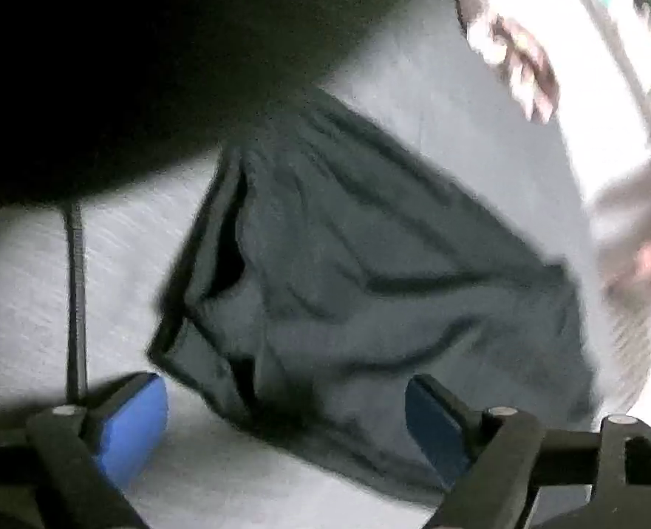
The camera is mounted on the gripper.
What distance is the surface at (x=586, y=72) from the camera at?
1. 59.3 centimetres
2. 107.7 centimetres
2.
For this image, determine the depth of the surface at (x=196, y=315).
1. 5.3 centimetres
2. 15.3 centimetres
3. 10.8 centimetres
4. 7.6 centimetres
2.
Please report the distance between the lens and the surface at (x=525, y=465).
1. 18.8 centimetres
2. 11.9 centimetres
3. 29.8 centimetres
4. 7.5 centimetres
4.
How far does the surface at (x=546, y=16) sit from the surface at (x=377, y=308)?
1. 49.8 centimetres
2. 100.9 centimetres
2.
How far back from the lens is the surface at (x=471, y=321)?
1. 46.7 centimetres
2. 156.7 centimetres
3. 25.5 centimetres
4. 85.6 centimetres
3.
